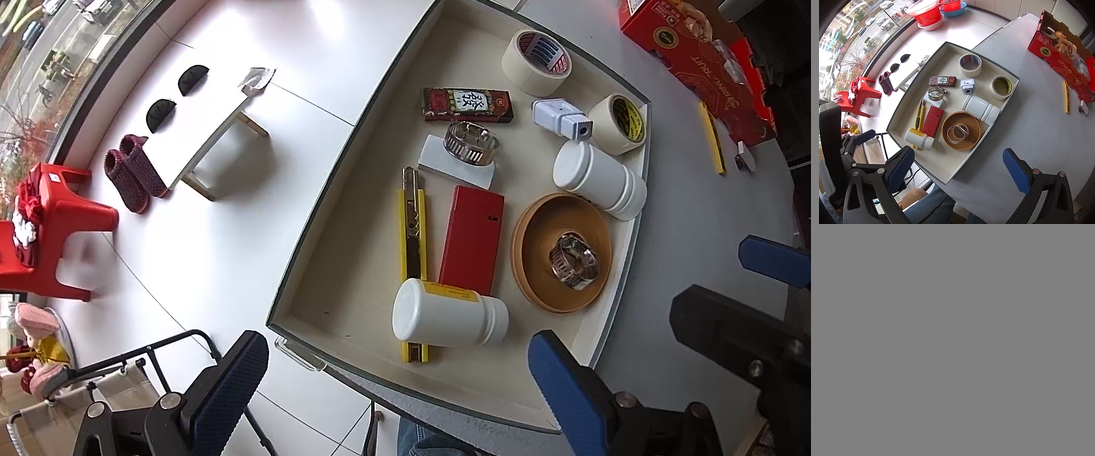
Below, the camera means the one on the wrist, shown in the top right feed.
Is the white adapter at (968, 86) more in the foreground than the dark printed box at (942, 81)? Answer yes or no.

Yes.

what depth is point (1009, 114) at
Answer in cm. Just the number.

22.2

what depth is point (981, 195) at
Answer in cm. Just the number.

21.8

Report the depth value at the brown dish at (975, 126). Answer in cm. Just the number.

21.9

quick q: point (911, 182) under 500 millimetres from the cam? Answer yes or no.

No.

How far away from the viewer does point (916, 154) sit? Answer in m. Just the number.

0.244

